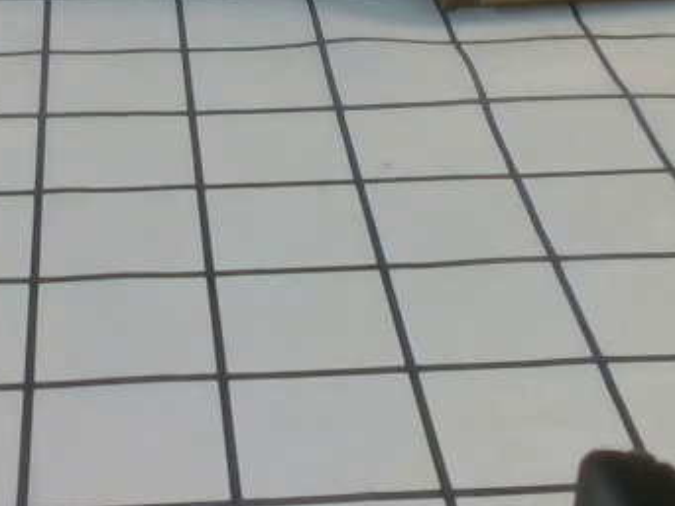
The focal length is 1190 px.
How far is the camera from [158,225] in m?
0.34

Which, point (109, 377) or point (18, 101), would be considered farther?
point (18, 101)

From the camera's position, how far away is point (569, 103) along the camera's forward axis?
1.311ft

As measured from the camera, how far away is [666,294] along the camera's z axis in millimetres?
333

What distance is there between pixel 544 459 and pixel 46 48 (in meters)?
0.22

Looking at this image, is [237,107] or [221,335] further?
[237,107]

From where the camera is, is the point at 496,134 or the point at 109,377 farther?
the point at 496,134

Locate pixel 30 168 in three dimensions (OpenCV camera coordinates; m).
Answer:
(-0.091, -0.025, 0.350)

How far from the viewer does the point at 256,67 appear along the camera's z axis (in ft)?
1.32

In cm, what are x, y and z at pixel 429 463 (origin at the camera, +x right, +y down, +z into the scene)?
(2.1, 4.9, 27.9)

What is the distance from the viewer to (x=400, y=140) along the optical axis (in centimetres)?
37.7

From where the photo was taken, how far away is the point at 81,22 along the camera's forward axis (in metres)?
0.42

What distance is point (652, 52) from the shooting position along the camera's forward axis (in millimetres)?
429

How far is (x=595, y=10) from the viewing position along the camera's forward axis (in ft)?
1.47

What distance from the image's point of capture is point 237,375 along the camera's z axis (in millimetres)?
294

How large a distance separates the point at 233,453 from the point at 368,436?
0.03m

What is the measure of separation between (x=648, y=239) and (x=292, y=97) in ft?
0.39

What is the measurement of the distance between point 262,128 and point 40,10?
10.4cm

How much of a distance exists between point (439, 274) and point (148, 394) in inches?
3.56

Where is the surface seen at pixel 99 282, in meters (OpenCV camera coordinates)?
(-0.064, 0.008, 0.315)

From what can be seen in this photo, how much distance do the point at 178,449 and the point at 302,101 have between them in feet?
0.50
